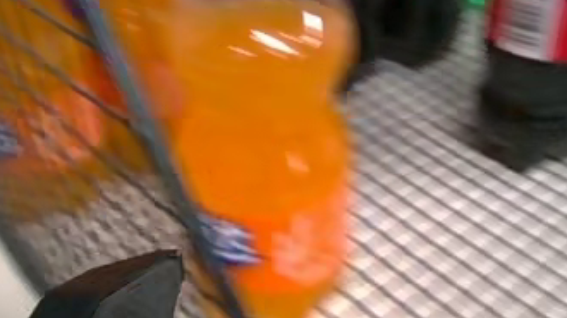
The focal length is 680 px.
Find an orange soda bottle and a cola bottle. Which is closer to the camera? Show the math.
Orange soda bottle: at (262, 38), depth ≈ 19.5 cm
Cola bottle: at (555, 4), depth ≈ 29.2 cm
Compare the depths: 19.5 < 29.2
Answer: orange soda bottle
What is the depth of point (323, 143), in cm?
22.6
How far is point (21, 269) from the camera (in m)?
0.290
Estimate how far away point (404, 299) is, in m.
0.282
